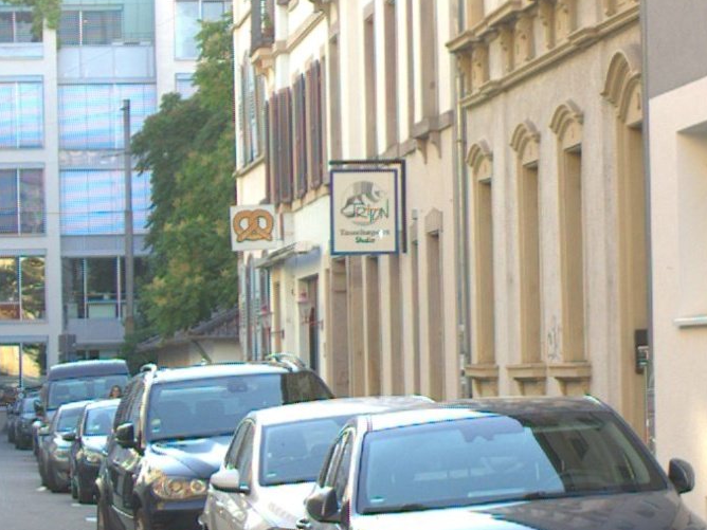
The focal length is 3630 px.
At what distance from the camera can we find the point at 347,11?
53258 millimetres

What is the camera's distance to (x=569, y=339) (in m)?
33.9

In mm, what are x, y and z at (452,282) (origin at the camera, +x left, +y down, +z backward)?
(-1147, 205, -42227)

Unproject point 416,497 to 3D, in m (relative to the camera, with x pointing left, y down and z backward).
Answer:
(-0.29, 1.07, -16.85)

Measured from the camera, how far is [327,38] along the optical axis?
56.7 m

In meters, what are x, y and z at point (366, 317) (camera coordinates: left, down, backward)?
(-0.20, 0.77, -52.49)

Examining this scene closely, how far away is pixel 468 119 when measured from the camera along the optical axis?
1512 inches

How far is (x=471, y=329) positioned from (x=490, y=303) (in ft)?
6.78

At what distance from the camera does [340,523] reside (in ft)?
61.3

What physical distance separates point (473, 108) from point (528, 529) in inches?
893

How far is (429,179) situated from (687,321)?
650 inches

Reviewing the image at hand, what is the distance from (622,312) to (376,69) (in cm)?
1839

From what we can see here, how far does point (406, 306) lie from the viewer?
46863 mm

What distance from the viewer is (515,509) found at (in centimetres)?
1636

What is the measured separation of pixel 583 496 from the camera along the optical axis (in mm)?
16757

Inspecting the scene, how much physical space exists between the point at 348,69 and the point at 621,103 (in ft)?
74.4

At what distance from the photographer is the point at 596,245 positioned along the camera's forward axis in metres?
31.7
